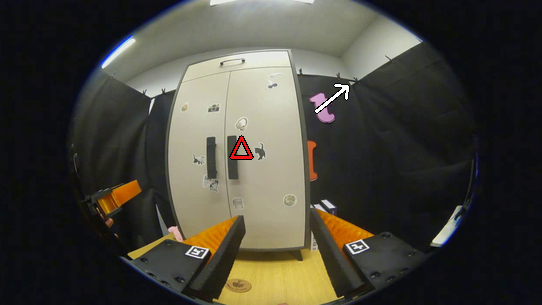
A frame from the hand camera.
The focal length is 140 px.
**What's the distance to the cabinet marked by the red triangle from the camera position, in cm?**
44.8

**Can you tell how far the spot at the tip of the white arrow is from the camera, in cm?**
98.3

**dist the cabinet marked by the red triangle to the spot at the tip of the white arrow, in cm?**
116.2

